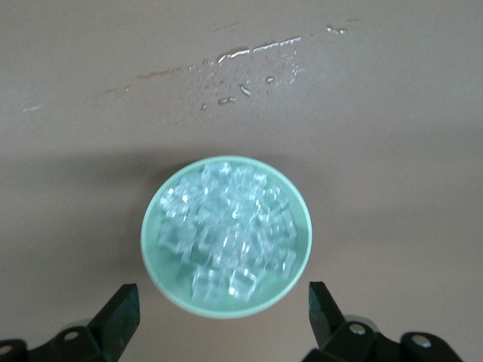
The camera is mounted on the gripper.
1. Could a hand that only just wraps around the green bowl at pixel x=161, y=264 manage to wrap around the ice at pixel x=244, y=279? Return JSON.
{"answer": "yes"}
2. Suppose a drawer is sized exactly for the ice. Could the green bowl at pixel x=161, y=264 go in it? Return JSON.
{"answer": "no"}
